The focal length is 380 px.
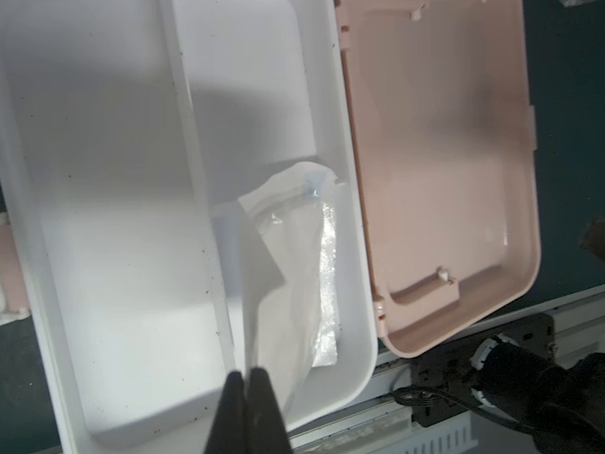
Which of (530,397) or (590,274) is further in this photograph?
(590,274)

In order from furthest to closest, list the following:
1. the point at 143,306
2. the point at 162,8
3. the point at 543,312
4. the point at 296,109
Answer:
the point at 543,312 > the point at 296,109 > the point at 143,306 > the point at 162,8

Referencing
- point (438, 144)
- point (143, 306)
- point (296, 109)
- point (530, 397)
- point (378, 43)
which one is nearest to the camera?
point (143, 306)

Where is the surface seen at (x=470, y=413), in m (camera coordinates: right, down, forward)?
(0.171, 0.181, 0.454)

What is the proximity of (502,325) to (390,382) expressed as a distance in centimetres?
15.3

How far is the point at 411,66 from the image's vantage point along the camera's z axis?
244mm

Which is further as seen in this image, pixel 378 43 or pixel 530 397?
pixel 530 397

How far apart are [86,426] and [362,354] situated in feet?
0.467

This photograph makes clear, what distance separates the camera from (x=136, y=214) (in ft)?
0.548

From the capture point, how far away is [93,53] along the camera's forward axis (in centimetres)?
14.6

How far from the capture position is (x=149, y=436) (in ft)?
0.619

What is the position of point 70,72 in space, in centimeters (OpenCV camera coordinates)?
(-9.9, -6.2, 14.3)

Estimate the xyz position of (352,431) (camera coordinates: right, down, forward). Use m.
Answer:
(0.042, 0.177, 0.387)

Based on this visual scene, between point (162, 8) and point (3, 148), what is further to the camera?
point (162, 8)

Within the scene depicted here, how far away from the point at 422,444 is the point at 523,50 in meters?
0.354

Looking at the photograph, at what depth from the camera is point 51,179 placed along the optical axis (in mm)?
147

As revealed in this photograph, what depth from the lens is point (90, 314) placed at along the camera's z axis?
0.540 ft

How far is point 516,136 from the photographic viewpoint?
0.952 feet

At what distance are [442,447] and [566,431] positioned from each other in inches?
4.90

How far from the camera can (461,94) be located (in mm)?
272

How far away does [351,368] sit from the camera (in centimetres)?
22.8

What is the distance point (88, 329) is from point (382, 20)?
224 mm

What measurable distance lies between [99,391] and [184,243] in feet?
0.245
